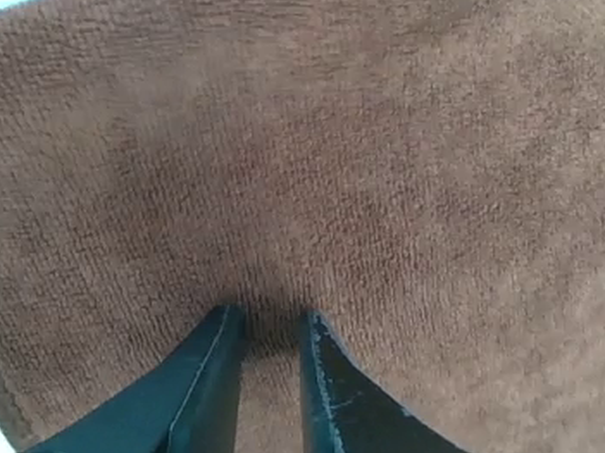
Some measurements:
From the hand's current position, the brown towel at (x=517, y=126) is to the right.
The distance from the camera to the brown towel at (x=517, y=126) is six inches.
